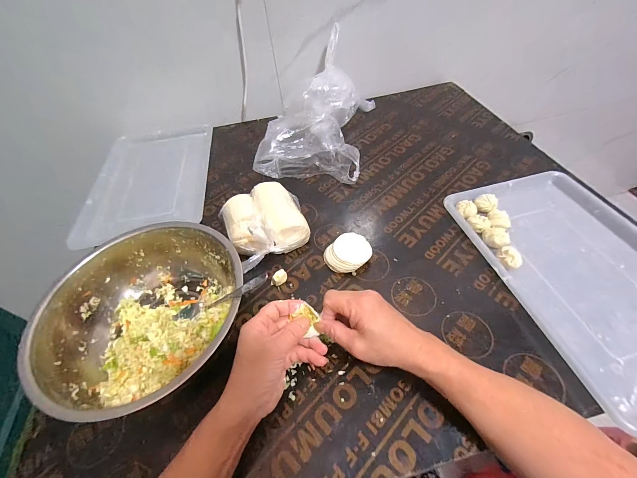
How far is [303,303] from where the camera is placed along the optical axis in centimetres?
36.2

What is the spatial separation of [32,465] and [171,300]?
0.716 ft

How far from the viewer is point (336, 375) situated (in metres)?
0.359

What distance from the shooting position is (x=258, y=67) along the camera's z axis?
682mm

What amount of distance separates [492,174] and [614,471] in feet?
1.506

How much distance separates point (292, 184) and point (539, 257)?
1.459ft

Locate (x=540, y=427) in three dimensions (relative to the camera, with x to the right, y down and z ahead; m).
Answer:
(0.198, 0.168, 0.257)

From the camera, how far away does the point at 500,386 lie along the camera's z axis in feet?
0.933

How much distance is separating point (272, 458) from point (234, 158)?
56.9 centimetres

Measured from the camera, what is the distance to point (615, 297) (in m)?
0.386

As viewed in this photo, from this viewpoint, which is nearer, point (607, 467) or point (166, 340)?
point (607, 467)

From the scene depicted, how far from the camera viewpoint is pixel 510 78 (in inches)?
64.93

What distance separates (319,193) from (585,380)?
462mm

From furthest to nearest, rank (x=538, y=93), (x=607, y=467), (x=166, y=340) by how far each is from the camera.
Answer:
(x=538, y=93), (x=166, y=340), (x=607, y=467)

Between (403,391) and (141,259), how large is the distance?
0.418m

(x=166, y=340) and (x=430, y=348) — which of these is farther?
(x=166, y=340)

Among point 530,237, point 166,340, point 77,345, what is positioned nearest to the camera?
point 166,340

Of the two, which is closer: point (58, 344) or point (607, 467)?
point (607, 467)

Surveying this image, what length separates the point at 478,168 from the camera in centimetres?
57.9

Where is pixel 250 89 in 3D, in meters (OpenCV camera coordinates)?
(-0.167, -0.367, 0.709)

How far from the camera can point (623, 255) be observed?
0.423m

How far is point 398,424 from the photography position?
1.057ft

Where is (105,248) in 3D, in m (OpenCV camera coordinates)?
(-0.302, 0.014, 0.408)
